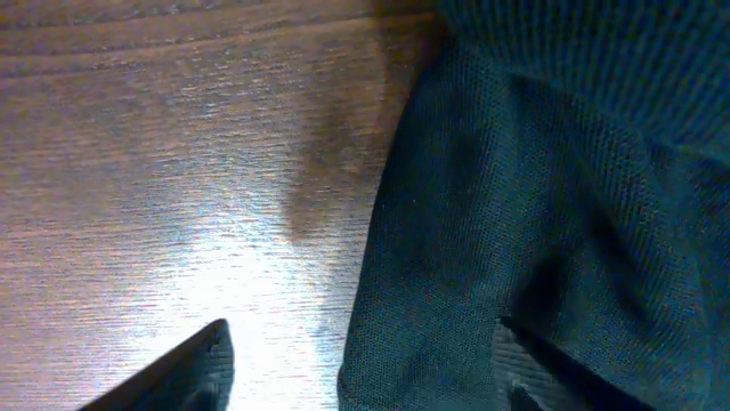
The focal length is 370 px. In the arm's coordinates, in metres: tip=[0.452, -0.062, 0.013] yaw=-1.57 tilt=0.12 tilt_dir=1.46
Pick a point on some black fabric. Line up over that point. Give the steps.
Black fabric: at (514, 206)
Going straight down, the gripper lands at: (368, 305)
Error right in the image ≈ 0.035 m
Error up in the image ≈ 0.033 m
Image right, in the arm's axes = (cos(yaw), sin(yaw)) = (cos(-1.57), sin(-1.57)) = (0.001, -1.000)
Image up, in the arm's axes = (-sin(yaw), cos(yaw)) = (1.000, 0.001)
Move = error right × image right + error up × image up = 0.035 × (0.001, -1.000) + 0.033 × (1.000, 0.001) = (0.033, -0.035) m
New position = tip + move = (0.452, -0.062) + (0.033, -0.035) = (0.485, -0.097) m
Length of the move = √(0.033² + (-0.035)²) = 0.048 m
Lined up before moving (within 0.02 m)? 0.048 ≥ 0.02, so no
